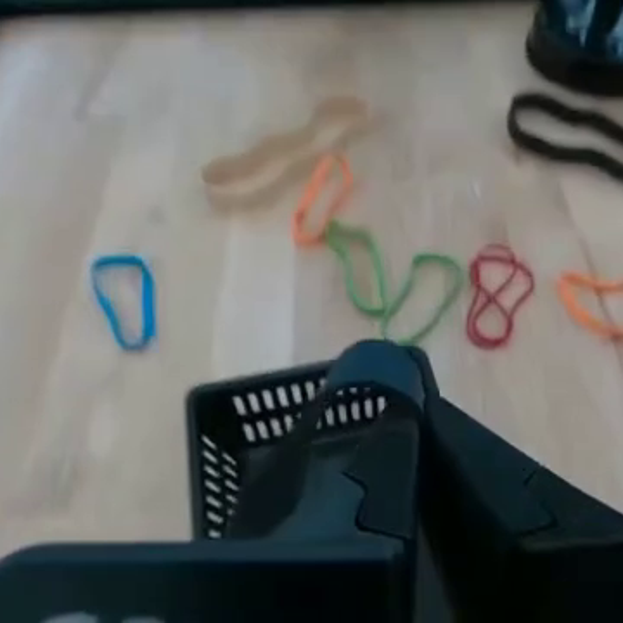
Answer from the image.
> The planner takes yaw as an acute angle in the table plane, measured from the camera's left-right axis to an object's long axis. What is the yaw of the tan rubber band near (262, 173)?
41°
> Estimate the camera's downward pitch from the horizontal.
56°
